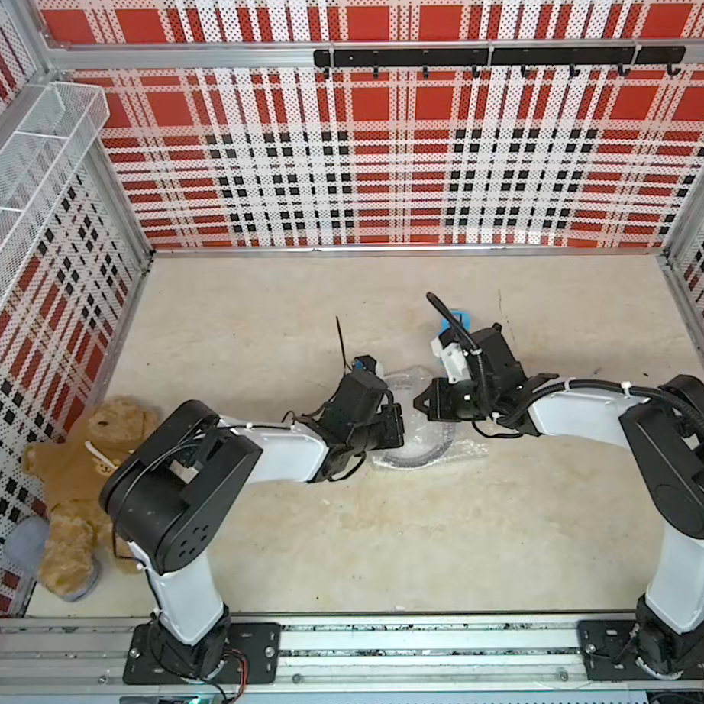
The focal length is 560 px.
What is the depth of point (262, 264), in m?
1.238
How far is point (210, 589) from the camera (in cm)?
61.8
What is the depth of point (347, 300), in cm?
114.9
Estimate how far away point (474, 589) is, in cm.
80.9
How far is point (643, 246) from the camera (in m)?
1.267
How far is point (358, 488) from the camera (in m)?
0.900
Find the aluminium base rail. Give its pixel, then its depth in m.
(401, 675), 0.747 m
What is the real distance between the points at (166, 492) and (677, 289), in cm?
111.0
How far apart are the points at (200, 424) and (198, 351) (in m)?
0.586
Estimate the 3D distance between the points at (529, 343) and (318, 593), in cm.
57.8
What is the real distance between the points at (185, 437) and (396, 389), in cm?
51.4
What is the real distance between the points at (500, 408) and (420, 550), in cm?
27.9
